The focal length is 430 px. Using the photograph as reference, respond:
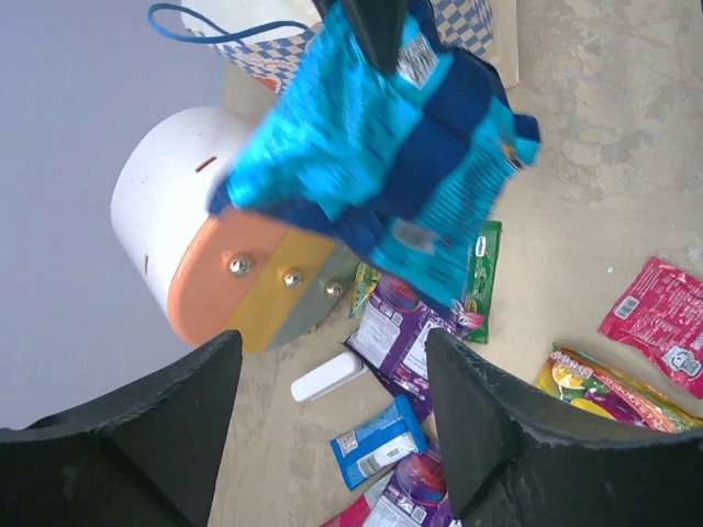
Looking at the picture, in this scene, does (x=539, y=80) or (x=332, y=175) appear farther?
(x=539, y=80)

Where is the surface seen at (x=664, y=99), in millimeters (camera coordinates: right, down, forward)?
(309, -169, 425)

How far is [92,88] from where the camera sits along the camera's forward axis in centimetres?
61.8

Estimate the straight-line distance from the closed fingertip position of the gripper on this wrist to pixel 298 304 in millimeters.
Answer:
353

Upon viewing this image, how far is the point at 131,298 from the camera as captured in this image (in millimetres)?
646

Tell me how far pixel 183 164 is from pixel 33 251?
0.974 ft

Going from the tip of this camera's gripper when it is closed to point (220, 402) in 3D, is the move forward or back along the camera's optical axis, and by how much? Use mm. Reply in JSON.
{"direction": "back", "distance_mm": 27}

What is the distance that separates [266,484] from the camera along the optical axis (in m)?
0.588

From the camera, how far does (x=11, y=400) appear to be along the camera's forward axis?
0.511 meters

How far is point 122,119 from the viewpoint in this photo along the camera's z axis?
2.145ft

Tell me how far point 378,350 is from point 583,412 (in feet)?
1.391

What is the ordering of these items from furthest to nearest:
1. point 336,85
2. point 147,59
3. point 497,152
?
point 147,59
point 497,152
point 336,85

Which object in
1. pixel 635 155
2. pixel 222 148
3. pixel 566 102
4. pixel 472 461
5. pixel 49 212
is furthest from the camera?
pixel 49 212

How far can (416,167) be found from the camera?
0.239m

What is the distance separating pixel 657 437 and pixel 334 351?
54.0 centimetres

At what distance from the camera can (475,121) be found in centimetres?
24.2

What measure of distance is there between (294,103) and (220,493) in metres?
0.614

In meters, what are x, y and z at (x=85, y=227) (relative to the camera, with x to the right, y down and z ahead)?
(-0.383, -0.056, 0.596)

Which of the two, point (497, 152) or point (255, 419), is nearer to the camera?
point (497, 152)

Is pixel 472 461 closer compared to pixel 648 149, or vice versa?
pixel 472 461

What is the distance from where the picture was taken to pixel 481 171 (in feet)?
0.832

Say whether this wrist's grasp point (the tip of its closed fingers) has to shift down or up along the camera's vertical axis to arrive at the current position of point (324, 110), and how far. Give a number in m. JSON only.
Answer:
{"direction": "up", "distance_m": 0.102}

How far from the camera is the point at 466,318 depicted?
44.5cm

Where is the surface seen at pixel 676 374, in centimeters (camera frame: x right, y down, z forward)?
(28.1, 9.5, 37.2)

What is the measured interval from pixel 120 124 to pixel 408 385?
0.574 meters

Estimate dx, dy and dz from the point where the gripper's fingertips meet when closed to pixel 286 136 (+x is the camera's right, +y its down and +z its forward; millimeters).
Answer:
(-27, -90, 65)

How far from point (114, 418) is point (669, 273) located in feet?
1.503
